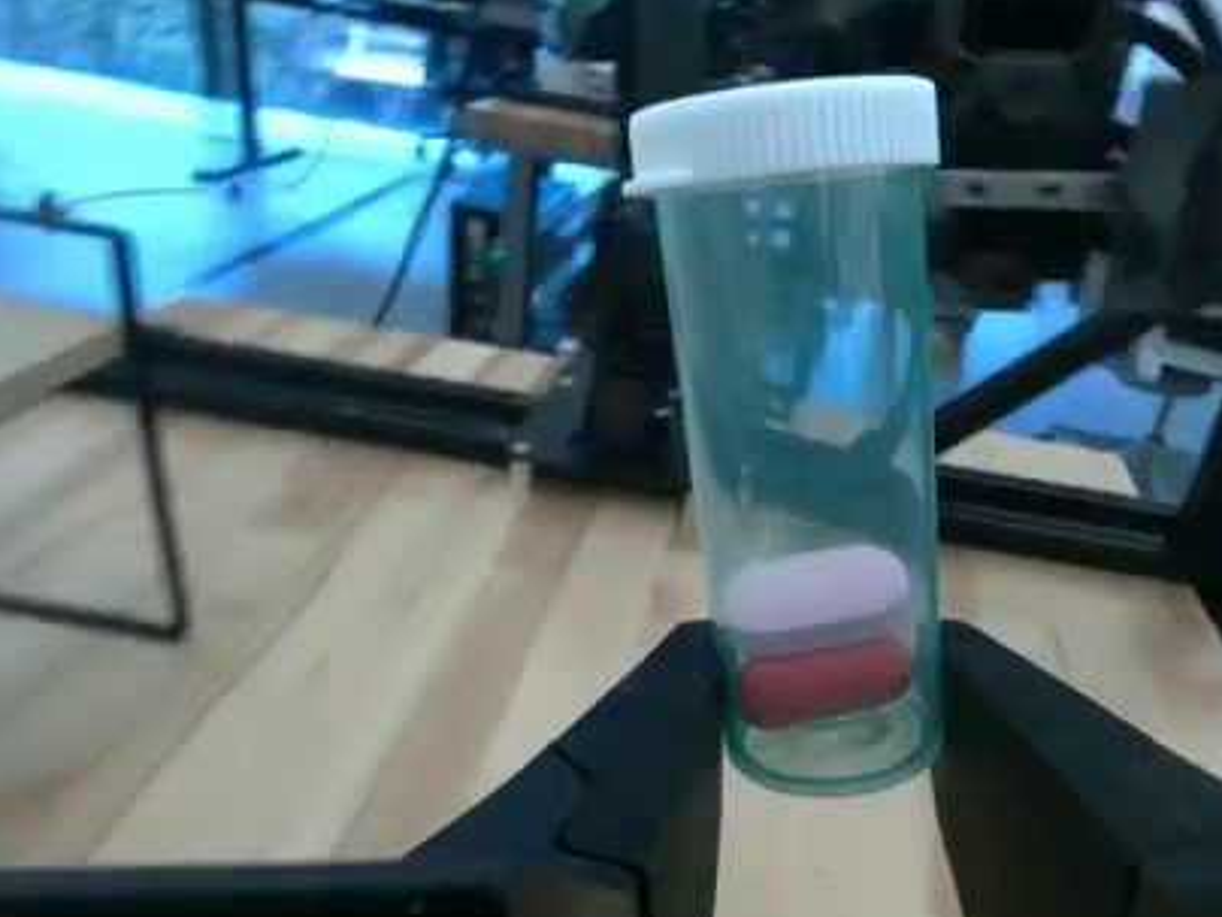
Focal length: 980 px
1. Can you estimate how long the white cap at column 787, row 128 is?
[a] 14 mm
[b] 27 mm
[b]
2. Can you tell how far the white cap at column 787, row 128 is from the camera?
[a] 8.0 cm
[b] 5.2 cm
[a]
